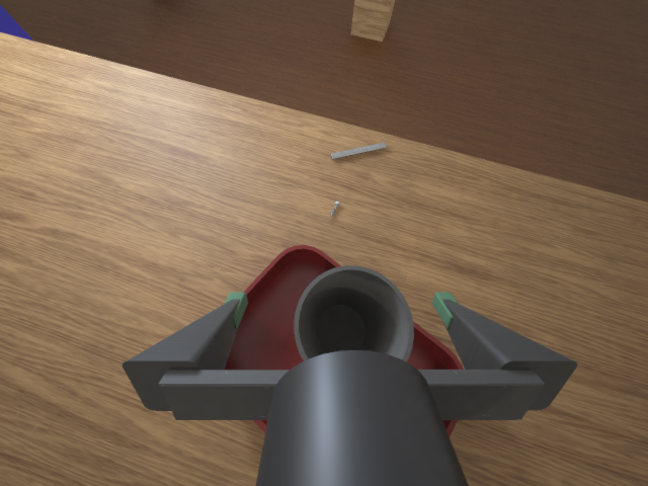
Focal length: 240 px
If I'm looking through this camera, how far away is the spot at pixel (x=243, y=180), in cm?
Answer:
30.1cm.
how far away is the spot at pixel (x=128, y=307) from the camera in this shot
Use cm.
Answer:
23.9cm.
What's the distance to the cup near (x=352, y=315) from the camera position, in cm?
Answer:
23.7cm.
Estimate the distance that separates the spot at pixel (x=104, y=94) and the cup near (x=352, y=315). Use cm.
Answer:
46.0cm.
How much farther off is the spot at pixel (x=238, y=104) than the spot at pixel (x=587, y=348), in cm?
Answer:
11.0cm.
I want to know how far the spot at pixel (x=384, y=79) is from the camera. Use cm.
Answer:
173.0cm.
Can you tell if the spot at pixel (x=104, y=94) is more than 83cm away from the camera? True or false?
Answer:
False.
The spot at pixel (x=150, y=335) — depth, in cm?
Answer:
23.0cm.
